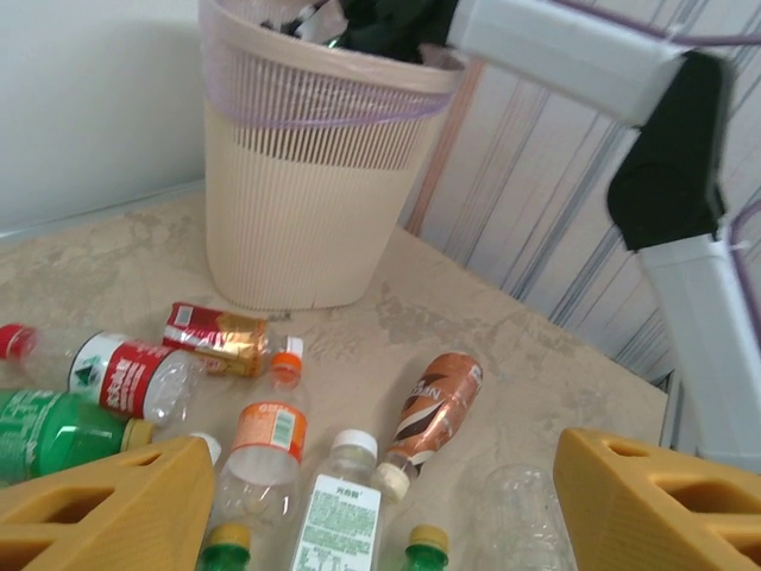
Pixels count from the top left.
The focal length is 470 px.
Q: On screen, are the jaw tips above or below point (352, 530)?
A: above
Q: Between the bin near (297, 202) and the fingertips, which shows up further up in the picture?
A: the bin near (297, 202)
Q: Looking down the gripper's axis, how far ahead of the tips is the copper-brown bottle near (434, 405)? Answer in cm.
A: 27.1 cm
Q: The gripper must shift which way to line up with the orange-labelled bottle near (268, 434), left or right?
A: left
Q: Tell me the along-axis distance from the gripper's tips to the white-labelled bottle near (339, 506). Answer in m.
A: 0.168 m
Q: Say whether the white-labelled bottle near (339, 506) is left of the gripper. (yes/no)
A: yes
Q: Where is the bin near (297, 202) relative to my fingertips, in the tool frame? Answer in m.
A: left by 0.079 m; down by 0.056 m; forward by 0.369 m
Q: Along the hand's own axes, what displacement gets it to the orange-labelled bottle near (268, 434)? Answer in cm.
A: left by 8.5 cm; down by 19.1 cm; forward by 20.0 cm
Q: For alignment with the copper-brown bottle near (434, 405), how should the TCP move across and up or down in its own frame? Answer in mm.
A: right by 52 mm; down by 222 mm
